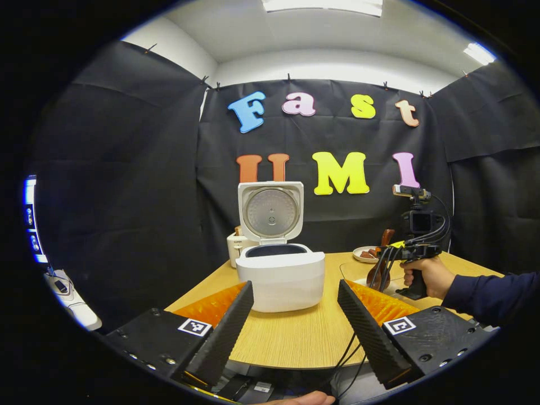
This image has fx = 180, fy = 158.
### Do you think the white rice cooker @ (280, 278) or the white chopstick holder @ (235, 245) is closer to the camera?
white rice cooker

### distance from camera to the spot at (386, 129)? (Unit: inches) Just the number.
34.0

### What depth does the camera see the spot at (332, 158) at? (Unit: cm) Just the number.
95.5

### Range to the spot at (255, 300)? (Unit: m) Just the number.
0.368

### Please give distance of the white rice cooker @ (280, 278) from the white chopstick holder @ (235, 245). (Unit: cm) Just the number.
38.1

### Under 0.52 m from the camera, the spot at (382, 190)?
No

